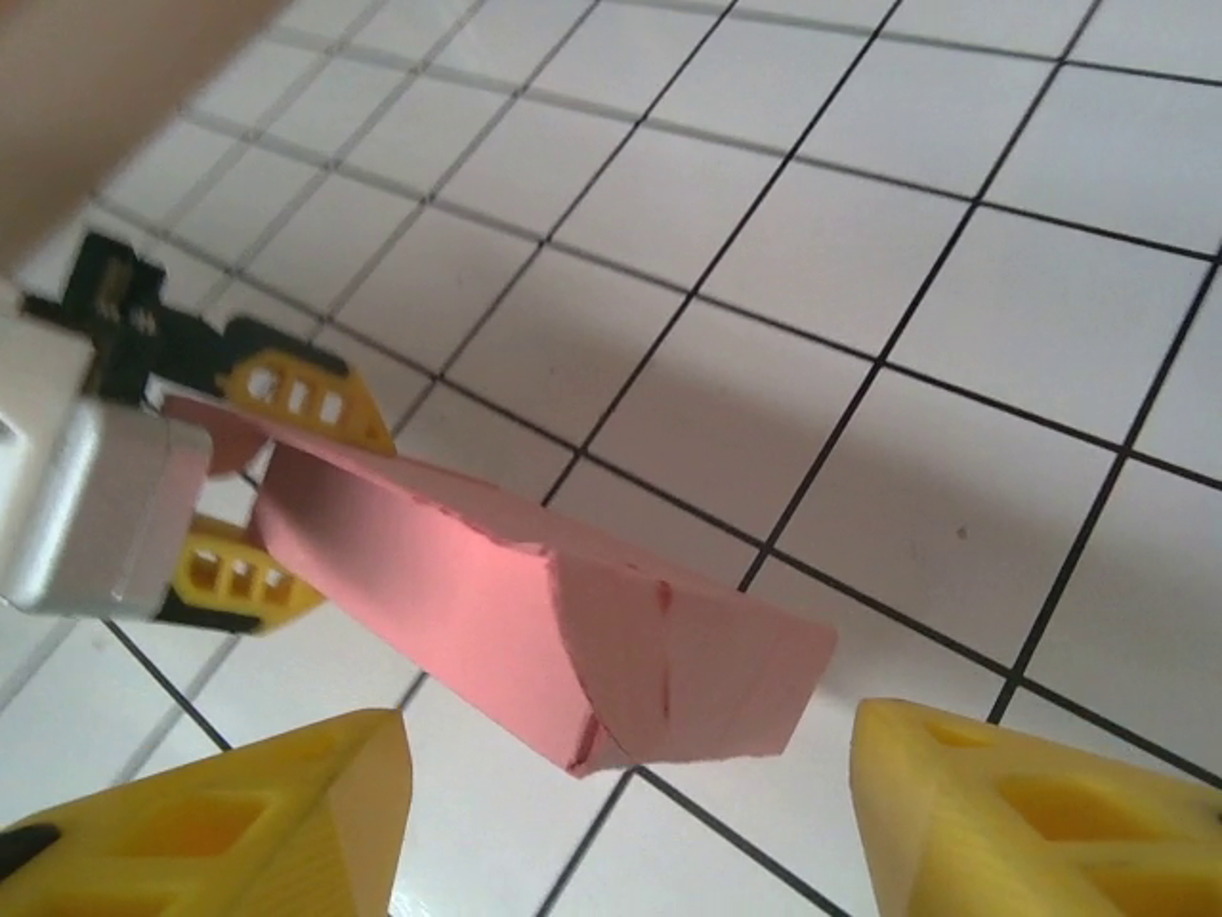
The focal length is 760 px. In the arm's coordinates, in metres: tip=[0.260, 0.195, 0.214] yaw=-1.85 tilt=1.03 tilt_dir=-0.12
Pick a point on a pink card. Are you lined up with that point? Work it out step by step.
Pink card: pixel (613, 658)
Going straight down, the gripper lands at: (777, 854)
Offset right in the picture: about -0.011 m
Offset up in the picture: about 0.022 m
Picture right, in the arm's axes = (cos(yaw), sin(yaw)) = (cos(-1.85), sin(-1.85)) = (-0.276, -0.961)
Picture up, in the arm's axes = (-sin(yaw), cos(yaw)) = (0.961, -0.276)
Move = offset right * picture right + offset up * picture up = -0.011 * (-0.276, -0.961) + 0.022 * (0.961, -0.276) = (0.024, 0.004) m
Goal = tip + move = (0.260, 0.195) + (0.024, 0.004) = (0.284, 0.199) m
Distance to move = sqrt(0.024^2 + 0.004^2) = 0.024 m
Lined up (within 0.02 m)? 0.024 >= 0.02, so no
